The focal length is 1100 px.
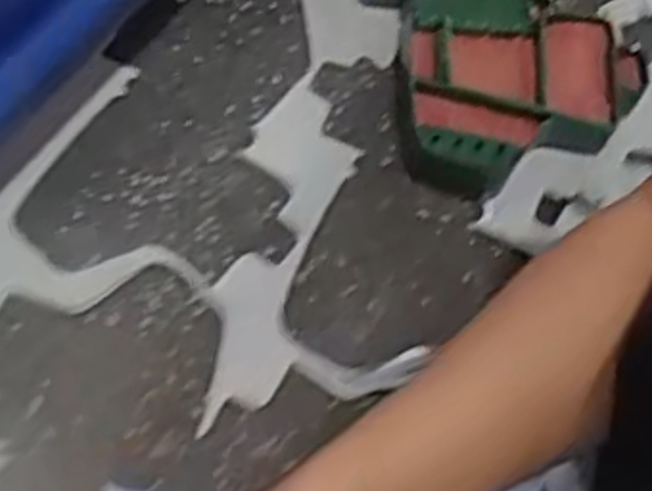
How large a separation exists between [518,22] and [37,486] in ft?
1.584

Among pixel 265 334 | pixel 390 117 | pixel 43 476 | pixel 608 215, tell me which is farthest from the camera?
pixel 390 117

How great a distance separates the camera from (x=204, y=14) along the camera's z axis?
82.9 centimetres

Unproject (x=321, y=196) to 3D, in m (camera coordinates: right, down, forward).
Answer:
(-0.003, -0.033, 0.750)

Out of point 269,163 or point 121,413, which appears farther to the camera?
point 269,163

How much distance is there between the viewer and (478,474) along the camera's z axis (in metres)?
0.470

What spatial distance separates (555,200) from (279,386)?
251 millimetres

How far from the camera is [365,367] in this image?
2.275ft

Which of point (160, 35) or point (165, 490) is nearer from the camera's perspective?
point (165, 490)

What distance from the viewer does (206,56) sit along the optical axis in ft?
2.650

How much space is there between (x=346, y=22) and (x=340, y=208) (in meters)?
0.172

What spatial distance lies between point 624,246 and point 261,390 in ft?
0.882

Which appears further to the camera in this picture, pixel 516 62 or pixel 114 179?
pixel 516 62

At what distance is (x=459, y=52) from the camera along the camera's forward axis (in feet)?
2.664

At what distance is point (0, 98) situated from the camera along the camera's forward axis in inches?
23.01

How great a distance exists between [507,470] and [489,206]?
0.327m

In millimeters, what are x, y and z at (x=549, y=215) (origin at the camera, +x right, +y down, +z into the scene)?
(157, -21, 792)

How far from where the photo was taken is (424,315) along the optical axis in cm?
72.9

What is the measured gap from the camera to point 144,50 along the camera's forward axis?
793mm

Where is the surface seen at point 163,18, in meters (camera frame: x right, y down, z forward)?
(-0.122, -0.171, 0.818)

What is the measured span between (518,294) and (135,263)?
0.959 ft

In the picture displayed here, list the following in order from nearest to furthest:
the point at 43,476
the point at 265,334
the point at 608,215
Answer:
the point at 608,215
the point at 43,476
the point at 265,334

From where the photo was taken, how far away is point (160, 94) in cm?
78.1
